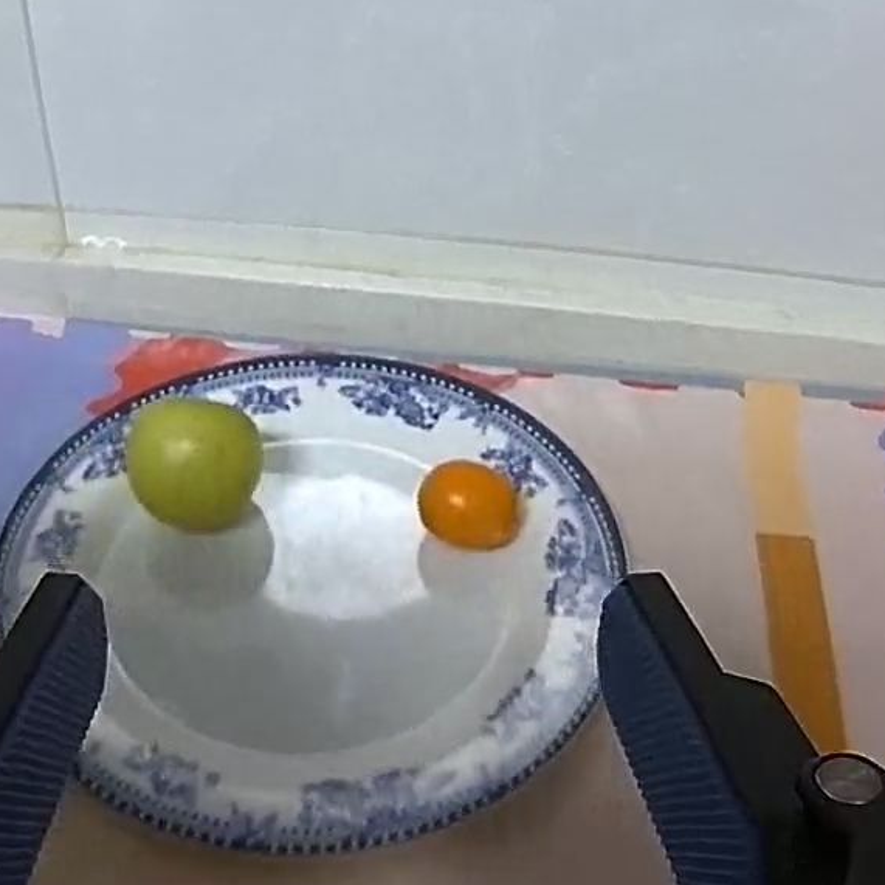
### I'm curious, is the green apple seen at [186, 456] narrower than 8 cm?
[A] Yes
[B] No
A

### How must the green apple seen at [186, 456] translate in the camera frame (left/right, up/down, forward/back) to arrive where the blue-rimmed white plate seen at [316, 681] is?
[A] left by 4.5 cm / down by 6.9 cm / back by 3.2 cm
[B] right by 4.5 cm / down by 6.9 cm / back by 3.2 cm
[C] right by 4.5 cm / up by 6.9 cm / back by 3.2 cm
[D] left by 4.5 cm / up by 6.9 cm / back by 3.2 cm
B

